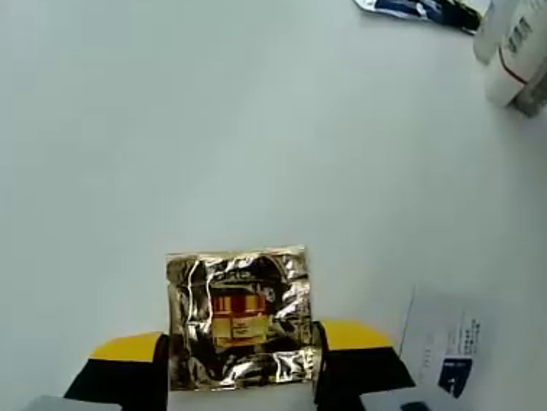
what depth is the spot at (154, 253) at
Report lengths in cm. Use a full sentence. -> Along the camera's viewing axis, the spot at (154, 253) is 13.7 cm out.
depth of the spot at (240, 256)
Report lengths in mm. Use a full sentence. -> From the lens, the spot at (240, 256) is about 136 mm away.
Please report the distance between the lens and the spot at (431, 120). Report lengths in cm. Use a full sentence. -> The camera sees the spot at (431, 120) at a depth of 16.7 cm.
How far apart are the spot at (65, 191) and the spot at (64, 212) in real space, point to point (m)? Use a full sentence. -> distance from the spot at (65, 191) to the spot at (64, 212) is roughly 0.013 m
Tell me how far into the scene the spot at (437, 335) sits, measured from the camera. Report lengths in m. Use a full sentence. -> Relative to the camera, the spot at (437, 335) sits at a depth of 0.126 m.
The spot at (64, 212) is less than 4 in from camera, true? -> No.
